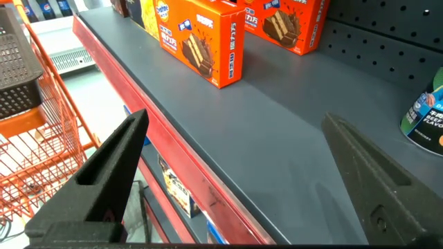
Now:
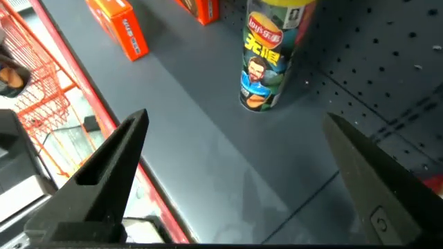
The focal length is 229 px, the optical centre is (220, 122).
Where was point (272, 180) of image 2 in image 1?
out of view
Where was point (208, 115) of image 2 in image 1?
hidden
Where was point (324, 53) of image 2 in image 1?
out of view
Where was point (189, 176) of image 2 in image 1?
hidden
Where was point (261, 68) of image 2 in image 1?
out of view
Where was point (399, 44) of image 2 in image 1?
out of view
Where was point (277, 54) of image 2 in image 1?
out of view
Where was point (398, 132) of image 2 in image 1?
out of view
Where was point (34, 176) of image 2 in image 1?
out of view
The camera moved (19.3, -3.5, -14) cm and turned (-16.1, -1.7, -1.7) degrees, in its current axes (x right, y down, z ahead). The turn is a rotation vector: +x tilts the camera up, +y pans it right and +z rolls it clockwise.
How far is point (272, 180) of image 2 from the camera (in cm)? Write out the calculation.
In image 1: out of view, so can't triangulate
Depth: about 34.1 cm
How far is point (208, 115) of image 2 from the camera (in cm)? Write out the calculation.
In image 1: hidden, so can't triangulate
Depth: about 39.7 cm
